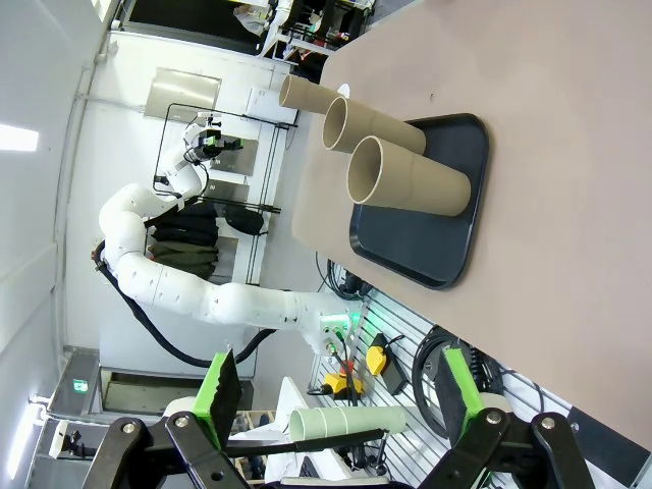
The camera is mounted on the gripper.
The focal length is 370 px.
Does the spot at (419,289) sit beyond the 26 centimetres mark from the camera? Yes.
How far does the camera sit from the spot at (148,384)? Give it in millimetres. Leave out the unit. 4395
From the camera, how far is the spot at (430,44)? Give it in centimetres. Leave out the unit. 59.1
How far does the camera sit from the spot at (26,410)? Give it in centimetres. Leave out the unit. 253.7
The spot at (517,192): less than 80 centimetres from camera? Yes.
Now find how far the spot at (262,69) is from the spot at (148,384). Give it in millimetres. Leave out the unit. 4346
